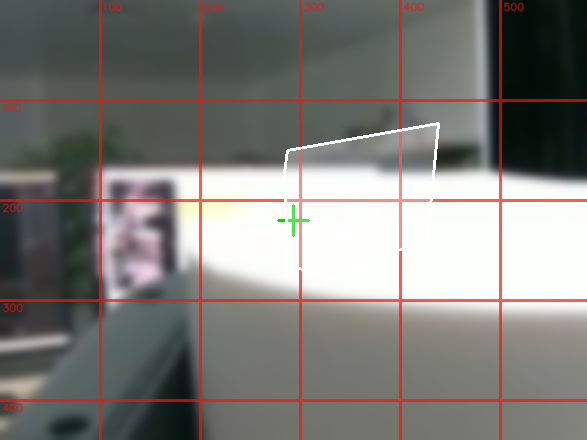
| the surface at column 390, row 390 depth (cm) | 6.3 |
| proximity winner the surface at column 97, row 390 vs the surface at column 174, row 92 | surface at column 97, row 390 |
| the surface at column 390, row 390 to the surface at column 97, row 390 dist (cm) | 2.8 |
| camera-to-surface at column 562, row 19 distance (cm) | 134.9 |
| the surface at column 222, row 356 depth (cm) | 7.5 |
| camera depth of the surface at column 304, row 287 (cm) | 6.7 |
